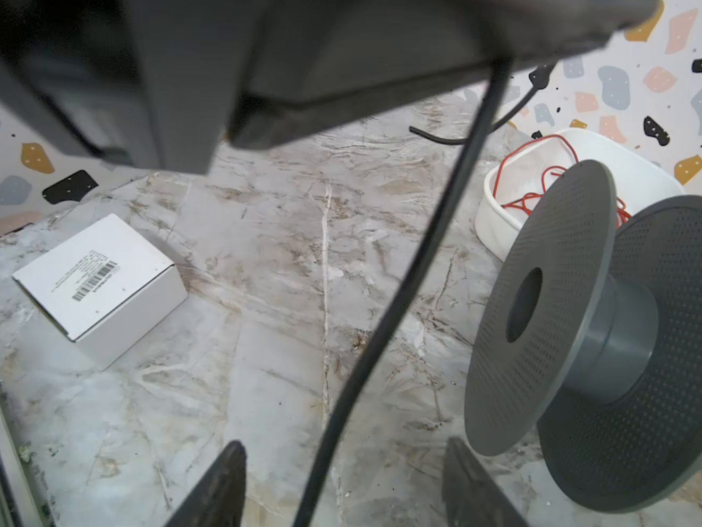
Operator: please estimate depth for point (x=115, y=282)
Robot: ~29.3 centimetres.
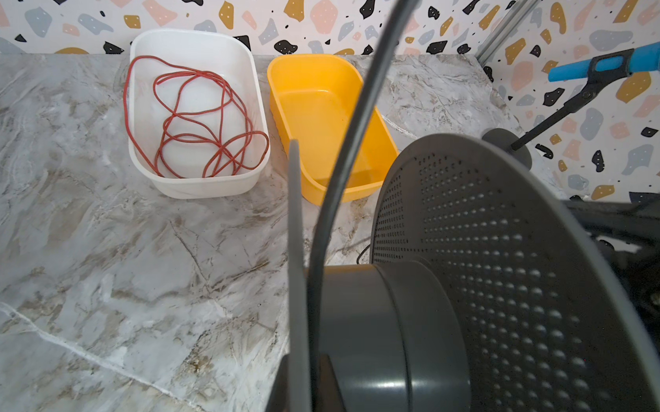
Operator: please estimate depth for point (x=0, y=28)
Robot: ~34.3 centimetres.
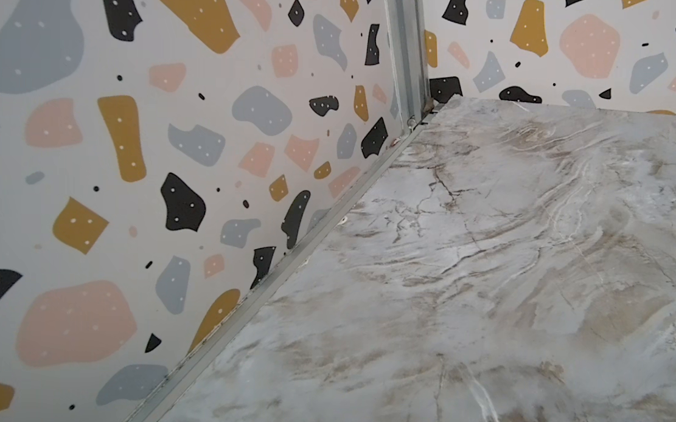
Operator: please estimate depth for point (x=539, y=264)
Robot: ~25.8 centimetres.
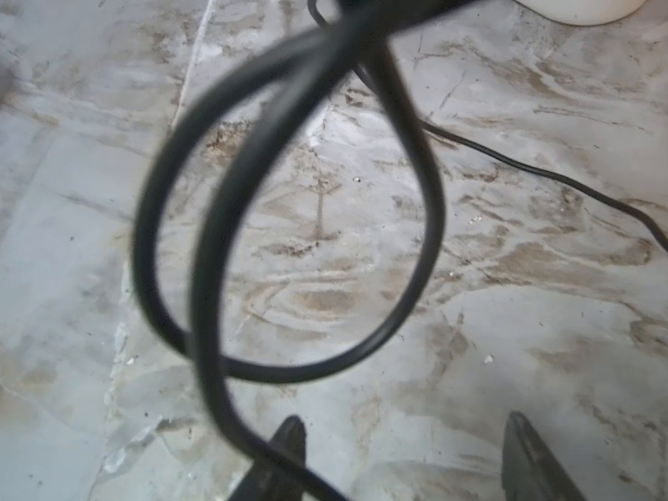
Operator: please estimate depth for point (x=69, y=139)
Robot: ~28.4 centimetres.
